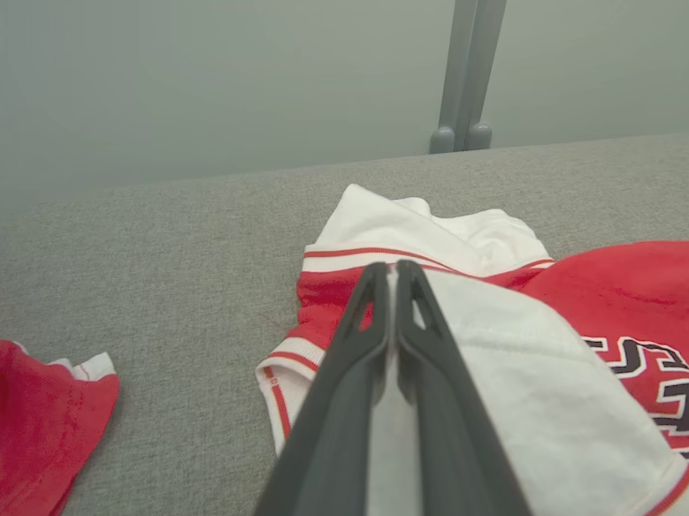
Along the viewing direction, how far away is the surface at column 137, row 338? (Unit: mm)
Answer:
232 mm
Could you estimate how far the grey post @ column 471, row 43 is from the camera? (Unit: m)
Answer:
0.597 m
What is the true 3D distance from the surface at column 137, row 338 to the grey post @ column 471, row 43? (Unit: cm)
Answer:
58.2 cm
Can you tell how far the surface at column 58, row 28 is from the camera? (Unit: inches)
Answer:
19.5 in
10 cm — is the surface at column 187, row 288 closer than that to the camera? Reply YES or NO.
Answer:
NO
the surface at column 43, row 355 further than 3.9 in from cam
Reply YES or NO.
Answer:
YES
